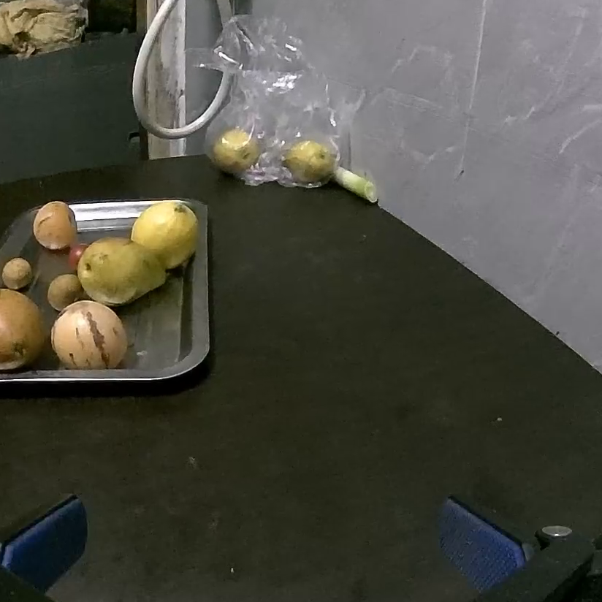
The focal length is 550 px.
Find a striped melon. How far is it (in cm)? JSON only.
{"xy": [90, 336], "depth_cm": 33.1}
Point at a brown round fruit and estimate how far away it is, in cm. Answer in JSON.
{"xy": [4, 330], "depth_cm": 32.2}
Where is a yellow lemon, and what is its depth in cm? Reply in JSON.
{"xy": [166, 234], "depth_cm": 42.3}
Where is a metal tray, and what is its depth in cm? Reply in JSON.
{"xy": [194, 332], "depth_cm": 38.1}
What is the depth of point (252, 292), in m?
0.447
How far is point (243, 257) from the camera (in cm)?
49.6
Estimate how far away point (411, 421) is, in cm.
33.6
